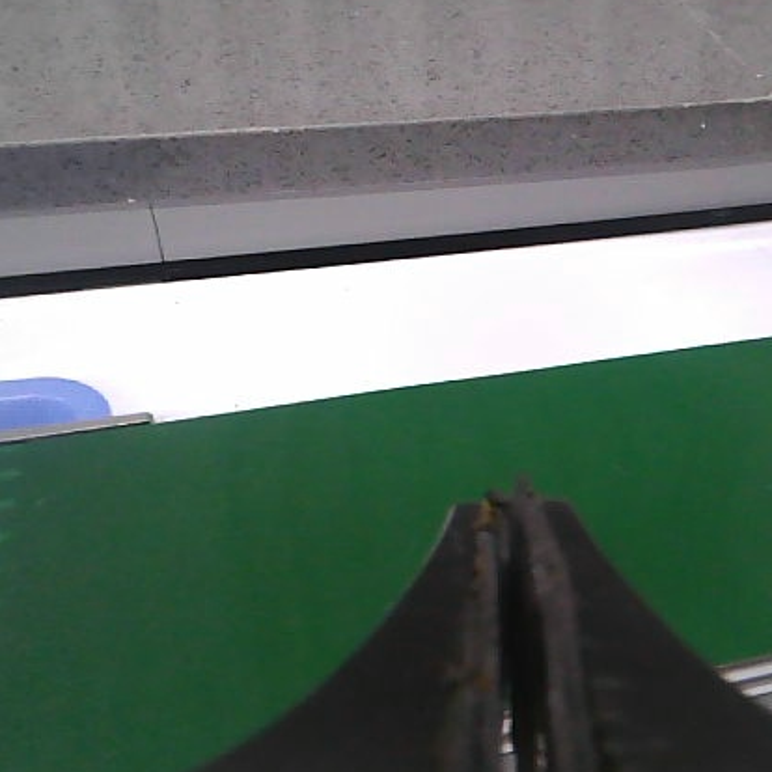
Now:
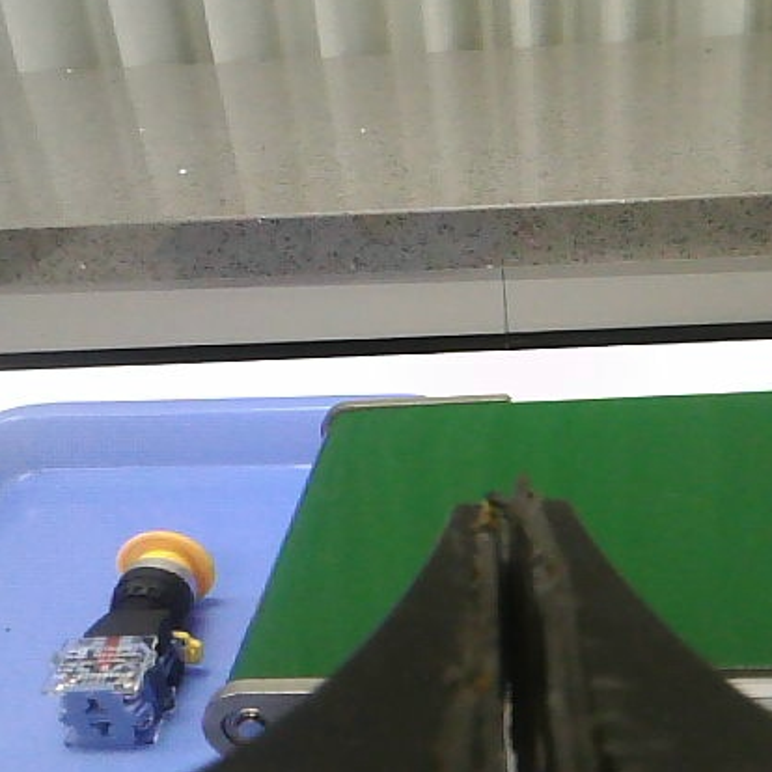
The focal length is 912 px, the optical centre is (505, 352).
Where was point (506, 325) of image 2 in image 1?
[161, 253]
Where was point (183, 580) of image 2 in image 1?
out of view
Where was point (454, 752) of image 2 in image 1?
on the gripper
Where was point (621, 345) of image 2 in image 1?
[290, 275]
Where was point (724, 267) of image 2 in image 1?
[389, 190]
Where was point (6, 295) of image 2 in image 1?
out of view
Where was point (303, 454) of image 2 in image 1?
out of view
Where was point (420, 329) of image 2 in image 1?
[58, 264]
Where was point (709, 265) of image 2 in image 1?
[374, 189]
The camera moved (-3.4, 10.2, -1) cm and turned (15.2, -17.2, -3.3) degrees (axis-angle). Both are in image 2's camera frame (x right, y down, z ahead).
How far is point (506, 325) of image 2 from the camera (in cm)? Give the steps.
In image 1: (161, 253)
Lens distortion: small
Without the rotation = (161, 253) rotated by (-15.2, 17.2, 3.3) degrees = (449, 486)
Disparity in y = 486 - 325 = 161 px
Pixels from centre = 486 - 352 = 134 px
Depth = (focal length × move down - pixels from centre × move ahead) / disparity = (912 × 10.2 - 134 × (-1)) / 161 = (9302.4 - (-134)) / 161 = 9436.4 / 161 = 58.6 cm
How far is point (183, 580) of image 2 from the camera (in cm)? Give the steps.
In image 1: out of view, so can't triangulate
Estimated depth ≈ 35.5 cm
